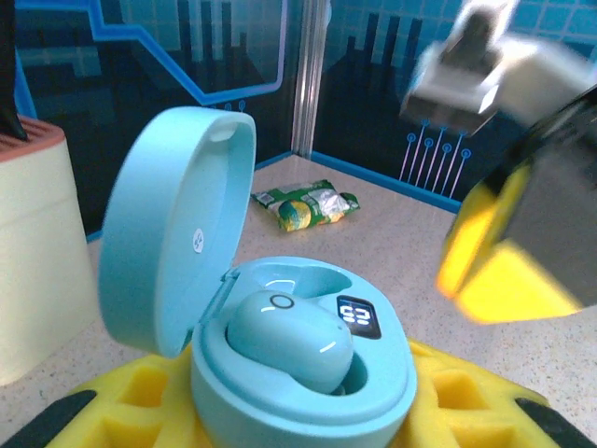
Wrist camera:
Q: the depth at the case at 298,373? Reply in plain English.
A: The camera sees the case at 298,373 at a depth of 0.052 m.
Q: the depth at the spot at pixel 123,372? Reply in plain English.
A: The camera sees the spot at pixel 123,372 at a depth of 0.067 m.
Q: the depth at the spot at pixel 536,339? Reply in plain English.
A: The camera sees the spot at pixel 536,339 at a depth of 0.422 m.
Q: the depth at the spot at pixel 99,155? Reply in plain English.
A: The camera sees the spot at pixel 99,155 at a depth of 0.505 m.
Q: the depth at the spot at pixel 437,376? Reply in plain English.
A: The camera sees the spot at pixel 437,376 at a depth of 0.065 m.
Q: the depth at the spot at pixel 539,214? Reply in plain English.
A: The camera sees the spot at pixel 539,214 at a depth of 0.128 m.
